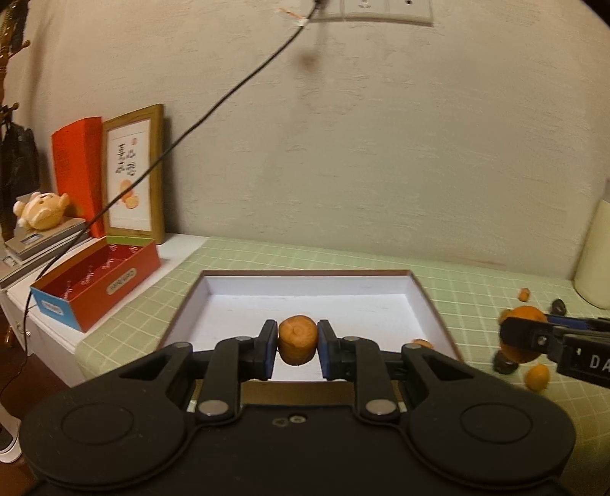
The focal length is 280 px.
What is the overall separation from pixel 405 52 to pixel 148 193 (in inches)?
25.78

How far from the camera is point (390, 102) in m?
0.461

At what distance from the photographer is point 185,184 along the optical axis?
0.661 meters

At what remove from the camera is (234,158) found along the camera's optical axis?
59.6 cm

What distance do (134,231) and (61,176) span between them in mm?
396

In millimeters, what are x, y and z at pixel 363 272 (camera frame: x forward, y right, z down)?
(430, 98, 22)

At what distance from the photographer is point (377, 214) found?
56.3 cm

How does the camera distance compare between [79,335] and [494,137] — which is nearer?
[79,335]

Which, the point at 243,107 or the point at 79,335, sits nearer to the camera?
the point at 79,335

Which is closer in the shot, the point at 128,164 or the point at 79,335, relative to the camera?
the point at 79,335

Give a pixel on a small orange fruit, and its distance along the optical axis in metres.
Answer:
[297, 340], 0.134 metres

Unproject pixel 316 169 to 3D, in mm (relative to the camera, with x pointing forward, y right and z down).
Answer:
(560, 35, -180)

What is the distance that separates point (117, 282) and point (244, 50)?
52.7 cm

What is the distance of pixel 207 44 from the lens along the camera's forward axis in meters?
0.489

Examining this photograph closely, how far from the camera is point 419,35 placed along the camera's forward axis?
379mm

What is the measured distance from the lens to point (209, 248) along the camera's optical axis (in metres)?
0.605

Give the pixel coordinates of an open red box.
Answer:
(114,275)

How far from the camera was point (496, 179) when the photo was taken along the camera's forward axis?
454 mm

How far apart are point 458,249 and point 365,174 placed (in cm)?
25.4

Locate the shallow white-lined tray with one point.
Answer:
(229,294)
